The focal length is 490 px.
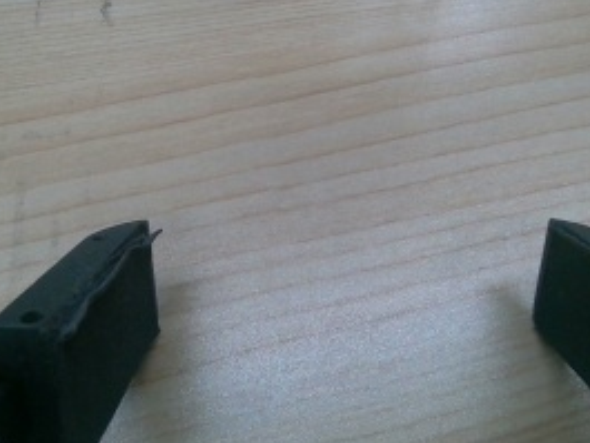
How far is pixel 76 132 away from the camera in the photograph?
13.0 cm

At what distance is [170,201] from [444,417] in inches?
3.13

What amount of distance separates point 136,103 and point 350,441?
0.10 m

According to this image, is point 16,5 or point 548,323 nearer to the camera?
point 548,323

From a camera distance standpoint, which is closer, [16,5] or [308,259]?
[308,259]

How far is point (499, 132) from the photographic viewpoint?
12.9 cm

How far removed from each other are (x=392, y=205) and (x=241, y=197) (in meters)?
0.04

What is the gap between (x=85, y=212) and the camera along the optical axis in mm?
119

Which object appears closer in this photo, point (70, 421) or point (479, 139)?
point (70, 421)

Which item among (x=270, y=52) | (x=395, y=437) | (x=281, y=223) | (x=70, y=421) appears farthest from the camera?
(x=270, y=52)

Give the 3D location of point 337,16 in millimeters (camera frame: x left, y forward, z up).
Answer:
(-13, 149, 63)

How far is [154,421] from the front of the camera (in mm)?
98

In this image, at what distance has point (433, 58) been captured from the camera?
141mm

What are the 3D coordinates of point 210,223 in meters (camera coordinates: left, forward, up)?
(0.021, 0.118, -0.001)

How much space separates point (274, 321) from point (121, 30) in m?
0.10

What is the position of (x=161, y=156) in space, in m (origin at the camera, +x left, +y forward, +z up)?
(0.035, 0.127, 0.017)

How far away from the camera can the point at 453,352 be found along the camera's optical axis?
0.10m

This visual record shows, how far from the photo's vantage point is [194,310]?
10.9 centimetres

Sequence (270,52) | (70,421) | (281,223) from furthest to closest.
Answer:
(270,52), (281,223), (70,421)

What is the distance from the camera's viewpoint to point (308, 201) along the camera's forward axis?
0.12m

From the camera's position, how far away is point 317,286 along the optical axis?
111 mm

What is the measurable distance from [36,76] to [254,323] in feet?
0.32

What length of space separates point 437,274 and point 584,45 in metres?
0.09
